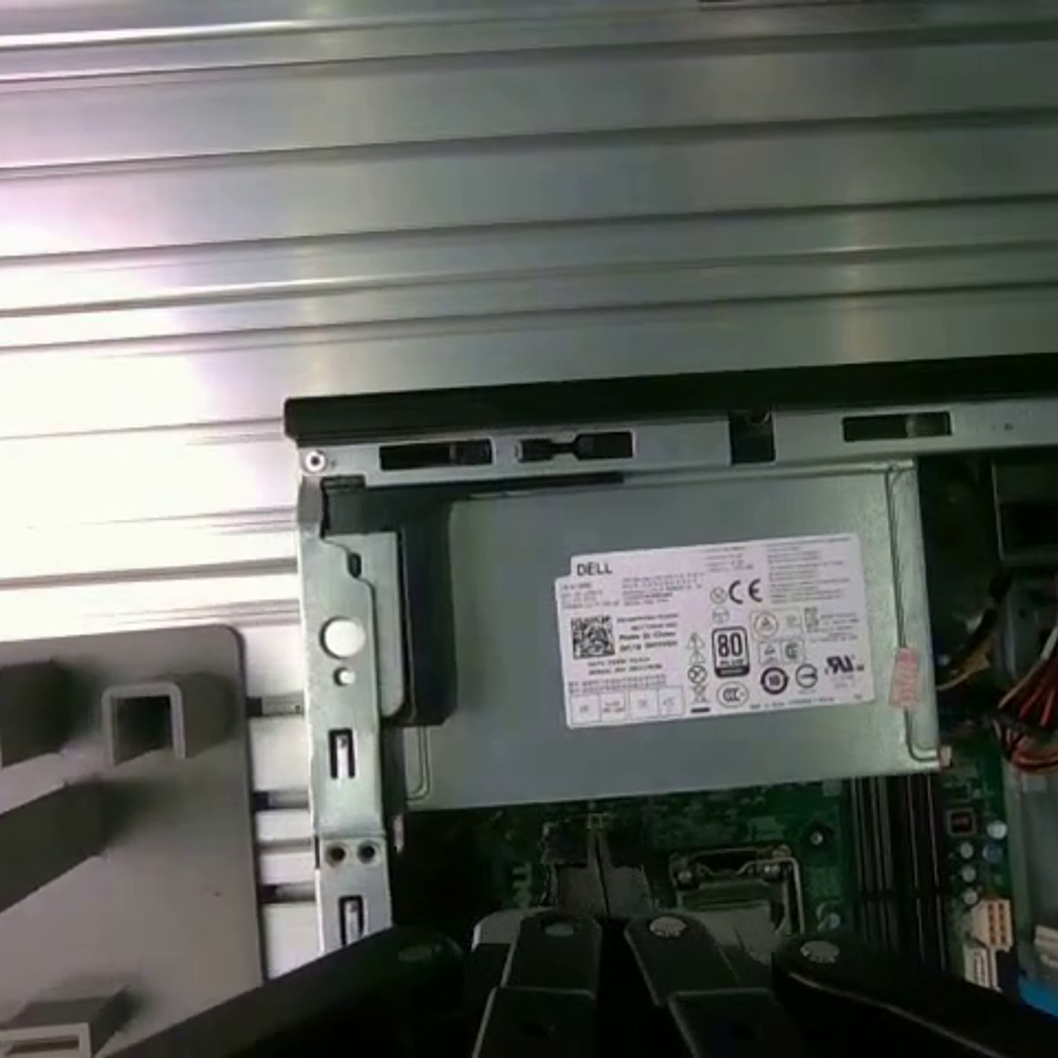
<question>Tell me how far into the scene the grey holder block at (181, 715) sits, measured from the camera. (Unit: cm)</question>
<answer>32.5</answer>
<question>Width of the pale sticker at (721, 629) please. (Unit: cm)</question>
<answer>4.2</answer>
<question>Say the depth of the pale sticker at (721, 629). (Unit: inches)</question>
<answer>8.5</answer>
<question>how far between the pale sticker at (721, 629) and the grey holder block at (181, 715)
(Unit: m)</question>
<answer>0.214</answer>
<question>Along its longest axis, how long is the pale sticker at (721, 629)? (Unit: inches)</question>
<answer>3.0</answer>
